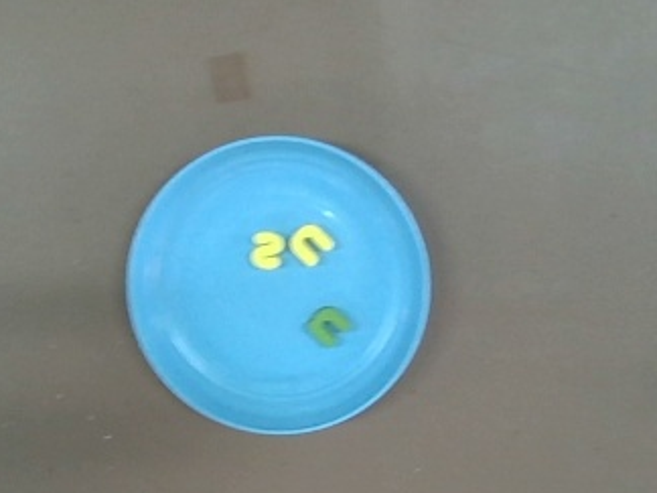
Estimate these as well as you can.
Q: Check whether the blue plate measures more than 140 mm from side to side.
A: yes
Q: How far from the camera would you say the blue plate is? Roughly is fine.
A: 526 mm
